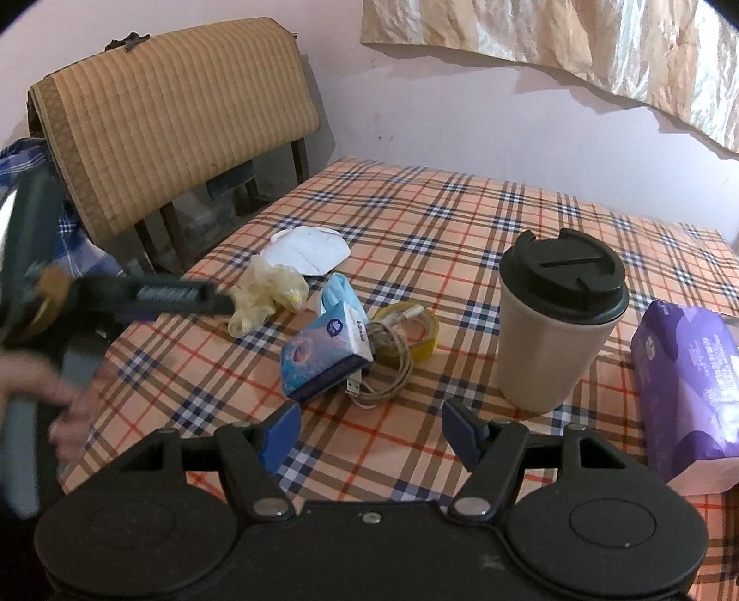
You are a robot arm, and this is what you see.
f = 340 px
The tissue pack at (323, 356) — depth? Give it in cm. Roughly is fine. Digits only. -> 24
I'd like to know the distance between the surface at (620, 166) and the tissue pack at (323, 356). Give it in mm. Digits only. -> 1015
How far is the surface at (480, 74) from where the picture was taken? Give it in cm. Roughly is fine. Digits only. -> 76
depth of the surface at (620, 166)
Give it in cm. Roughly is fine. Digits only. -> 72
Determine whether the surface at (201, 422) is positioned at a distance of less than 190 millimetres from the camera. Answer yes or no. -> No
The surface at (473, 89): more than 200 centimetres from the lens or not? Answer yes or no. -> No
